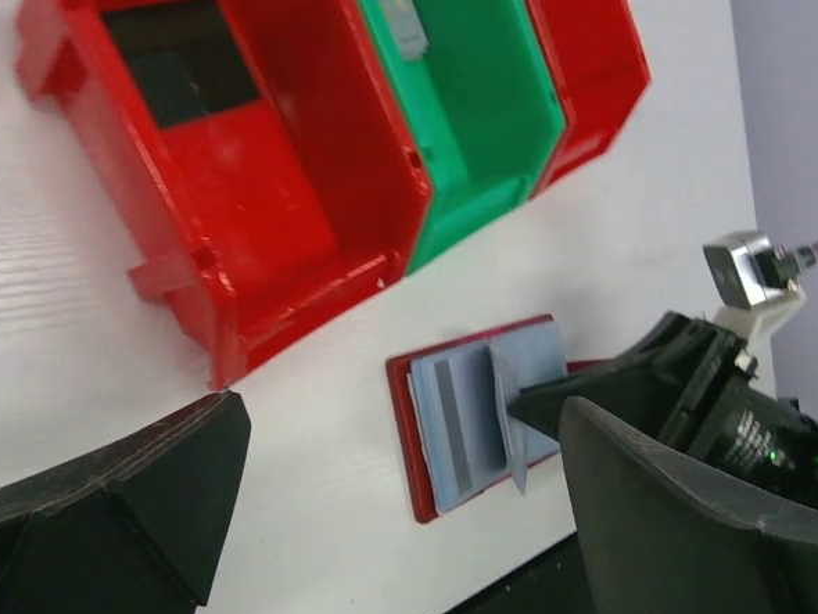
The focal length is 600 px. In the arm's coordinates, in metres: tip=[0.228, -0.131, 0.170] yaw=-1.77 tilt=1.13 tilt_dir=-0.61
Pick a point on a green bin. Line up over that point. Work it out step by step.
Green bin: at (466, 68)
Spot straight below the gripper: (181, 399)
Gap right in the picture ≈ 0.155 m
Gap up in the picture ≈ 0.203 m
Picture right, in the arm's axes = (cos(yaw), sin(yaw)) = (cos(-1.77), sin(-1.77)) = (-0.198, -0.980)
Picture up, in the arm's axes = (-sin(yaw), cos(yaw)) = (0.980, -0.198)
Move = gap right * picture right + gap up * picture up = 0.155 * (-0.198, -0.980) + 0.203 * (0.980, -0.198) = (0.168, -0.192) m
Target = tip + move = (0.228, -0.131) + (0.168, -0.192) = (0.396, -0.323) m
Length of the move = sqrt(0.168^2 + (-0.192)^2) = 0.255 m
Lined up to begin with (within 0.02 m)? 0.255 >= 0.02, so no
